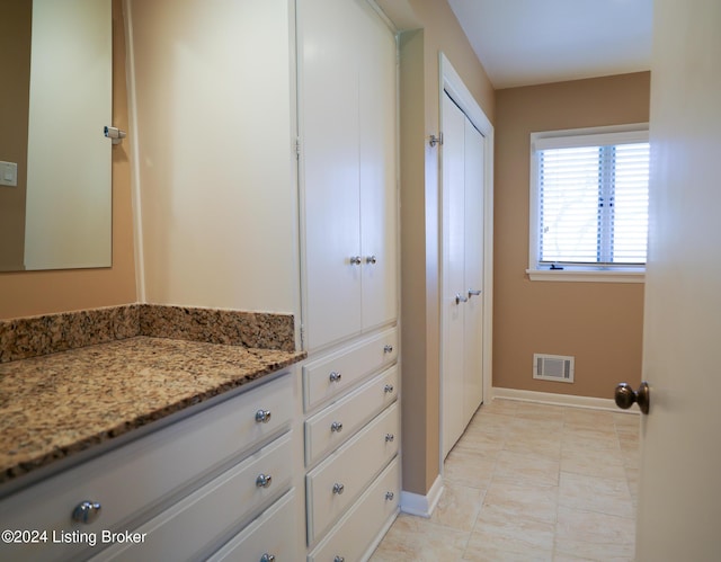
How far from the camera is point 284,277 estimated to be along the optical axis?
1295mm

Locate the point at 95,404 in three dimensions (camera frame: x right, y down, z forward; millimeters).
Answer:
(-488, 228, 833)

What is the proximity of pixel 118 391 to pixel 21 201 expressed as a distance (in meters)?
0.69

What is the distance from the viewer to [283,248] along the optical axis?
1.29 metres

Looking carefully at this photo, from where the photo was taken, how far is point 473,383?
330cm

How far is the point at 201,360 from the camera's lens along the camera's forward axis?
1.18 meters

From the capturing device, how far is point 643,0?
234cm

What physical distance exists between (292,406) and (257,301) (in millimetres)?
320

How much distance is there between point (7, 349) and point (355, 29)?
4.83 ft

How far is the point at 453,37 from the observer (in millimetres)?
2438

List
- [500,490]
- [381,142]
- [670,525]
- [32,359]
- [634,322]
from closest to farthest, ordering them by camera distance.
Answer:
[670,525], [32,359], [381,142], [500,490], [634,322]

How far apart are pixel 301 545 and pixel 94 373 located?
0.78 m

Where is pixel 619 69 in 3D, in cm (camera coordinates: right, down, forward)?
(184, -151, 323)

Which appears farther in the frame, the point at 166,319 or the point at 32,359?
the point at 166,319

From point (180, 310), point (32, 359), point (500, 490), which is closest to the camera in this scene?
point (32, 359)

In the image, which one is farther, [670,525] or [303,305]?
[303,305]

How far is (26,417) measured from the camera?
770 millimetres

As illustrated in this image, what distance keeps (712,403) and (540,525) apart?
1790mm

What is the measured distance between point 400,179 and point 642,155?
91.9 inches

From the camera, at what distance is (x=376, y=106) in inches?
71.1

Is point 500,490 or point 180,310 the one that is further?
point 500,490

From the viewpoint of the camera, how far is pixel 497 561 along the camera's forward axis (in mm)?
1812

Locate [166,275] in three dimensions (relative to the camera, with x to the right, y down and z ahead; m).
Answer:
(-0.64, -0.02, 1.50)
